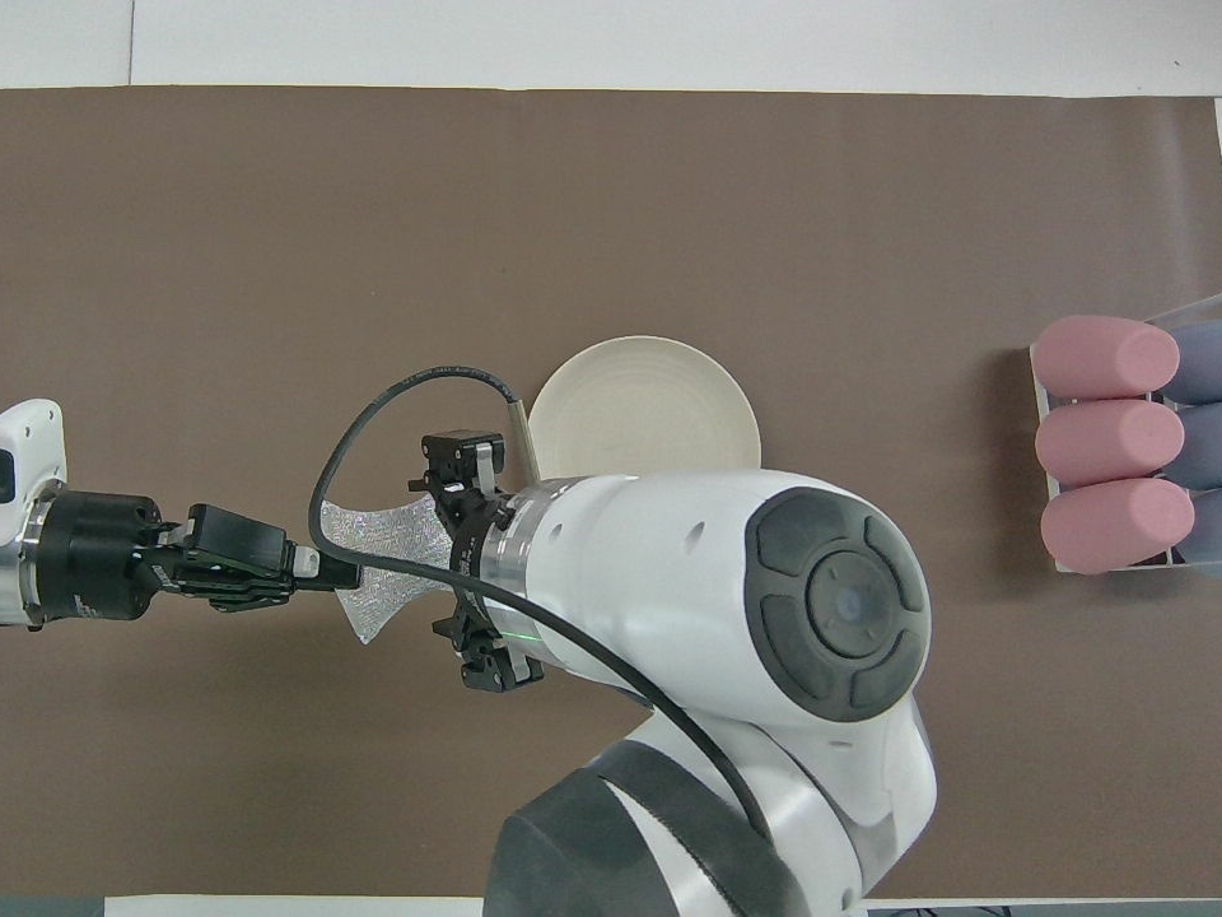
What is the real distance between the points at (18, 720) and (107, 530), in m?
0.448
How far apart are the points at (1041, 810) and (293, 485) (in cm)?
77.0
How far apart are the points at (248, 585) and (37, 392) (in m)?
0.488
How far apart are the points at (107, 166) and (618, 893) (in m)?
0.866
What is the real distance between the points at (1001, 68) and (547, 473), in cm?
64.0
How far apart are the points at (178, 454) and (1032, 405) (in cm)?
84.6
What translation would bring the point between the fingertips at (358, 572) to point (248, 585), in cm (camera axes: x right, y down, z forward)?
-6.1, 0.4, -2.5
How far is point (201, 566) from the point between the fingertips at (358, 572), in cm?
9.2
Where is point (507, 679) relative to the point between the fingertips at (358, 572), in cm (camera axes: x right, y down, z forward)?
9.1, 5.1, -5.9
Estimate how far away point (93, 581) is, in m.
0.488
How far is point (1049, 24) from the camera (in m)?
0.916
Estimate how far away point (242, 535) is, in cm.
49.1
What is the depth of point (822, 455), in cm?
85.3
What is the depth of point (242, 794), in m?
0.819
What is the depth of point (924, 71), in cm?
90.5
